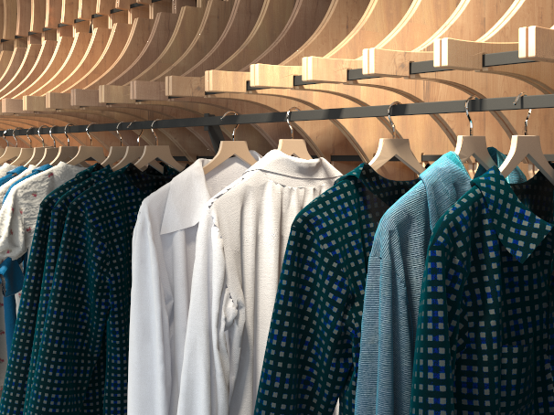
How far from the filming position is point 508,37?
81.6 inches

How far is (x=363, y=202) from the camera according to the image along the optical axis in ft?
5.87

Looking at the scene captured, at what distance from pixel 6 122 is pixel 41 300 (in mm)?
1681

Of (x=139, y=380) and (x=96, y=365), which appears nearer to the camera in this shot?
(x=139, y=380)

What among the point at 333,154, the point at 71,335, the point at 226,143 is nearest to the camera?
the point at 226,143

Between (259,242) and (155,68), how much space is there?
149 centimetres

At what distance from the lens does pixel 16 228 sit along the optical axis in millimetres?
2664

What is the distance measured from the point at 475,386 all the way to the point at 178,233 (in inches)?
35.7

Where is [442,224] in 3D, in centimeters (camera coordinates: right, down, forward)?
(29, 3, 145)

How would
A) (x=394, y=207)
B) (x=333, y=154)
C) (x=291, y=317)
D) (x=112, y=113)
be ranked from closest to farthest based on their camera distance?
(x=394, y=207) < (x=291, y=317) < (x=333, y=154) < (x=112, y=113)

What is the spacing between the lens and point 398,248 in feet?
5.00

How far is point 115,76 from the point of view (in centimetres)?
359

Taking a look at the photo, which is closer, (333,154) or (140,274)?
(140,274)

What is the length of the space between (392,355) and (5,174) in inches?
81.5

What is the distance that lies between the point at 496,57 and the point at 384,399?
0.71 meters

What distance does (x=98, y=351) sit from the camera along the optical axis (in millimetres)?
2464

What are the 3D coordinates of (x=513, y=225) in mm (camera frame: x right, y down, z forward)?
(433, 31, 1534)

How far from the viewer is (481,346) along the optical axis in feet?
4.96

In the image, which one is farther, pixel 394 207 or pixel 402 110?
pixel 402 110

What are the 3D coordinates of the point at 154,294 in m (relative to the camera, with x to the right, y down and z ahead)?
(-0.31, 0.22, 2.07)

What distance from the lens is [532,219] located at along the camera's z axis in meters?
1.54

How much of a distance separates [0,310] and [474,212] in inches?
87.4

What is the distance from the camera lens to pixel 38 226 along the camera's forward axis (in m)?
2.49
